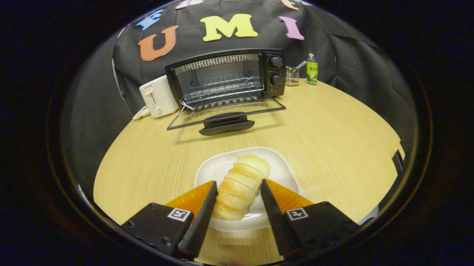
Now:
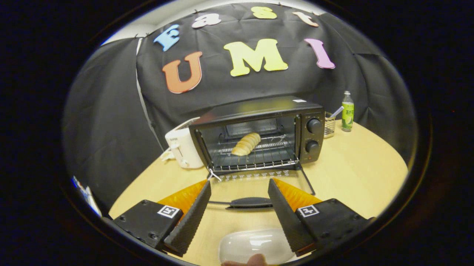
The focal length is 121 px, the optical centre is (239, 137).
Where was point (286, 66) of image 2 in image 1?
[256, 34]
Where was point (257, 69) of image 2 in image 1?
[229, 35]
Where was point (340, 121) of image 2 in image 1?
[305, 78]
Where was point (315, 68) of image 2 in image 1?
[284, 37]
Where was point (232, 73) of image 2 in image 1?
[205, 39]
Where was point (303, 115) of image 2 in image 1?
[264, 53]
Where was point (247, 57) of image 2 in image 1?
[220, 26]
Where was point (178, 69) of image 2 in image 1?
[153, 41]
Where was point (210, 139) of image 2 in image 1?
[183, 80]
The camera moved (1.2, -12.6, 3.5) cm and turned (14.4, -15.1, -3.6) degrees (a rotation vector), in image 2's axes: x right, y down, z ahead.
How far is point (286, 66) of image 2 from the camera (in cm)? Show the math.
Match in image 1: (256, 34)
Lens distortion: too large to triangulate
Depth by eye ≈ 55.7 cm
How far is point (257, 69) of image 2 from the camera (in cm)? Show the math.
Match in image 1: (229, 35)
Lens distortion: too large to triangulate
Depth by eye ≈ 58.8 cm
